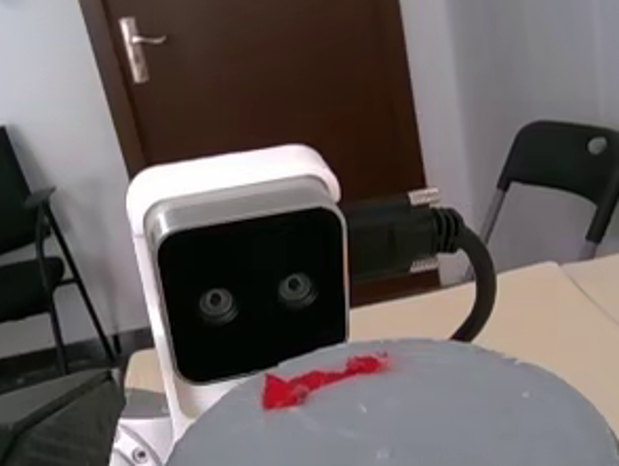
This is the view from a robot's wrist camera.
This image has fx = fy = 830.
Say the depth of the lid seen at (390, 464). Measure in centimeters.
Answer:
Approx. 8 cm.
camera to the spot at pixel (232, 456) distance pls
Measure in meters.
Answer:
Approx. 0.08 m.
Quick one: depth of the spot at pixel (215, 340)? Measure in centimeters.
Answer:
Approx. 18 cm.
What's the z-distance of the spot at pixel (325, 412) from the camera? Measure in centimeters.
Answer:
Approx. 9 cm.
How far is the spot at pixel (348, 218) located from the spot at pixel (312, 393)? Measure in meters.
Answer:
Approx. 0.11 m.
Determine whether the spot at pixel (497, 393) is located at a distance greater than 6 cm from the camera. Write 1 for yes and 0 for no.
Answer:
1
